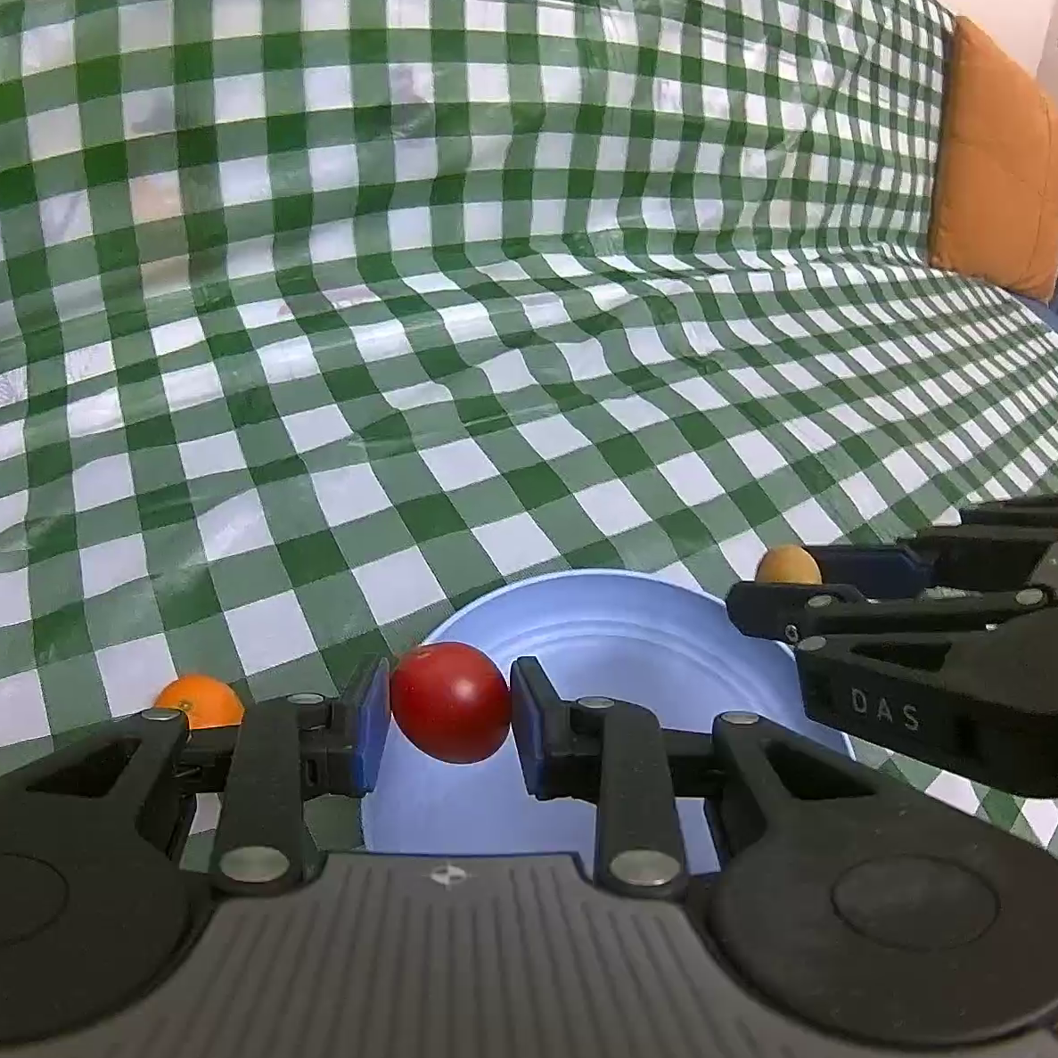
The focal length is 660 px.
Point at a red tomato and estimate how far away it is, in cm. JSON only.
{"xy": [450, 701], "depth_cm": 14.3}
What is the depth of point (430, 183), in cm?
45.5
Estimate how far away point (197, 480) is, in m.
0.33
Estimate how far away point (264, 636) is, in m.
0.28
